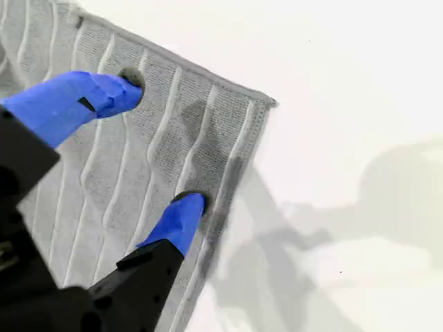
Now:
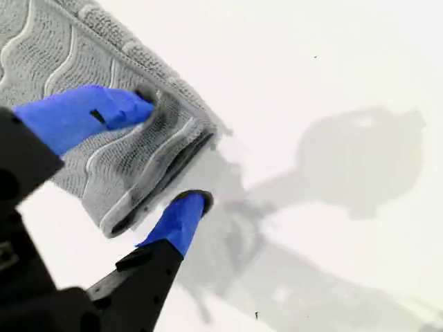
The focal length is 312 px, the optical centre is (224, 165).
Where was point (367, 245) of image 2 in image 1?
out of view
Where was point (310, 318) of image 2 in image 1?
out of view
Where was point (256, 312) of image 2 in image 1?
out of view
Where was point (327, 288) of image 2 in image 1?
out of view
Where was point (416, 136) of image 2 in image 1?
out of view
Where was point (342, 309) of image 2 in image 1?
out of view
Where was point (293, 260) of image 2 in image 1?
out of view
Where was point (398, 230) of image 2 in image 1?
out of view
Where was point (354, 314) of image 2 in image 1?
out of view
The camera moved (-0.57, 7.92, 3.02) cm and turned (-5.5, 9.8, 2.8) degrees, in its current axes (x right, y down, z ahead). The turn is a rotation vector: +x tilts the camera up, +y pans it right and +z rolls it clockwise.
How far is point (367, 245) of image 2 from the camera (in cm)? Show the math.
In image 1: out of view, so can't triangulate
Estimated depth ≈ 16.5 cm
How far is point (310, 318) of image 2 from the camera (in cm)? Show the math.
In image 1: out of view, so can't triangulate
Estimated depth ≈ 18.7 cm
